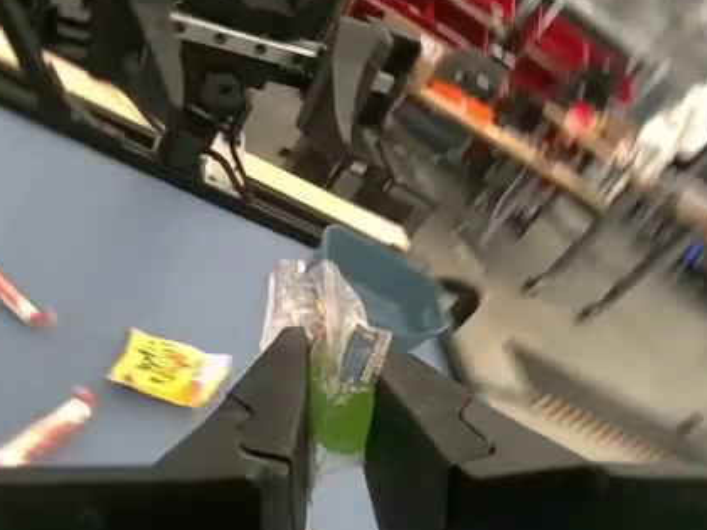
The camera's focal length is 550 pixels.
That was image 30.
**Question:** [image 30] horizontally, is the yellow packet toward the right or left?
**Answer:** Left.

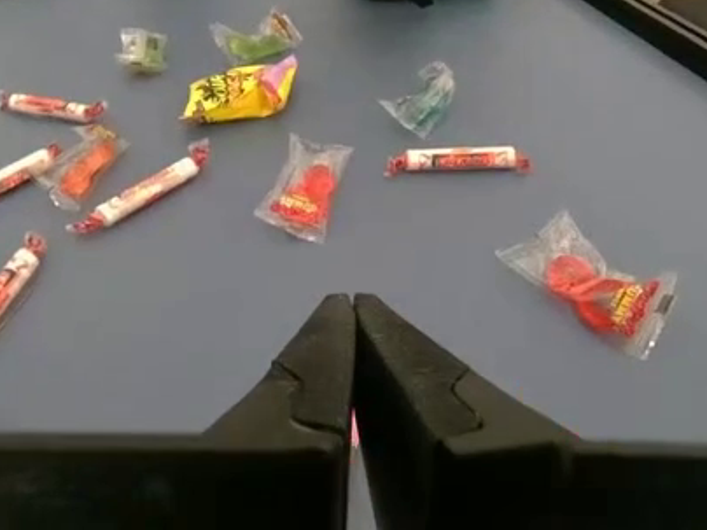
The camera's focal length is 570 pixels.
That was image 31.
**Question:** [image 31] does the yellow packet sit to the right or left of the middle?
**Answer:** Left.

